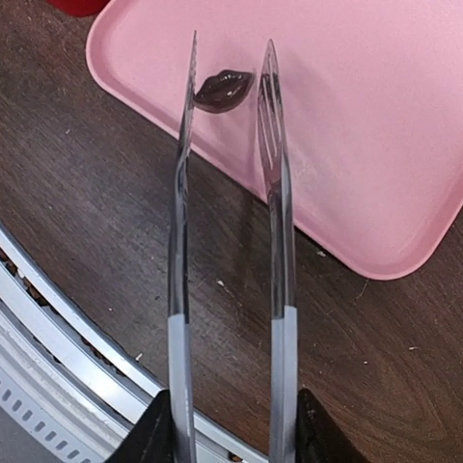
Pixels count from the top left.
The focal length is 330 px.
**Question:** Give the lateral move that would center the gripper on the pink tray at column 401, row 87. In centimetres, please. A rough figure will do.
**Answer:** Right by 9 cm.

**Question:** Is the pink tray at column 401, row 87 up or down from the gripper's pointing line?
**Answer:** Up.

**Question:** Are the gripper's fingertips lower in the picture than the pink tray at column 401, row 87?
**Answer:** Yes.

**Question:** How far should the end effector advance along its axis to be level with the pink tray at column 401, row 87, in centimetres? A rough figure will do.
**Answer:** Roughly 11 cm.

